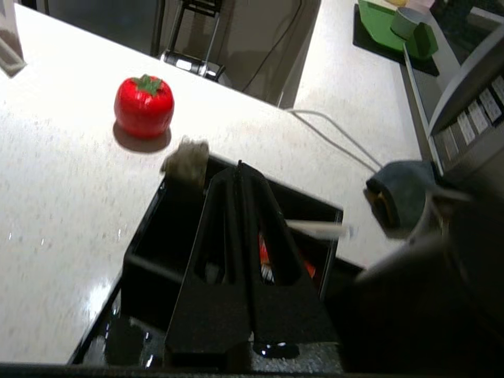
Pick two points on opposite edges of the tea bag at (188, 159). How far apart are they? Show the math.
Actual size ~ 3.3 cm
Endpoints: (172, 153), (206, 166)
Size in pixels = sqrt((206 - 172)**2 + (166 - 153)**2) = 36 px
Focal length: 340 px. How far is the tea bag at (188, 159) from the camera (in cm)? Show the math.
Distance = focal length * actual size / size in pixels = 340 * 3.3 / 36 = 31.2 cm
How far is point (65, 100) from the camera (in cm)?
45.6
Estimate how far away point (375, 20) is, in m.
0.86
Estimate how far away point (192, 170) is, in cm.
29.9
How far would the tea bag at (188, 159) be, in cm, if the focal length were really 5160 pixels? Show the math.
Distance = focal length * actual size / size in pixels = 5160 * 3.3 / 36 = 473.0 cm
